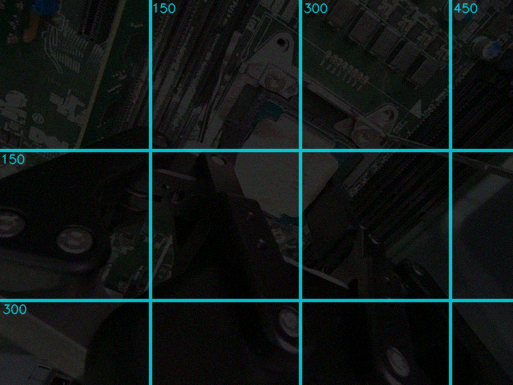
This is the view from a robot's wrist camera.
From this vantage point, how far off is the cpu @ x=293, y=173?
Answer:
0.148 metres
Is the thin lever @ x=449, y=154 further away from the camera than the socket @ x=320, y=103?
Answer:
no
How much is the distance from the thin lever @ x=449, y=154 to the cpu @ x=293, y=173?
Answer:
0.063 metres
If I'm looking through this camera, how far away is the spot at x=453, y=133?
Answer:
0.140 metres
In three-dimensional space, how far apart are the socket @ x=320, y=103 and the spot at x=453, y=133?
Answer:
0.060 metres
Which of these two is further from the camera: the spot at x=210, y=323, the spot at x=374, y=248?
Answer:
the spot at x=374, y=248
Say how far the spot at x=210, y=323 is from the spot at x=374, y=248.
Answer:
0.069 metres
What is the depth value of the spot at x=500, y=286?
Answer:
0.130 metres
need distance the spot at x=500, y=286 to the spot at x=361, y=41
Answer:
0.115 metres
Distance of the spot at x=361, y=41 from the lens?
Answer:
0.121 metres
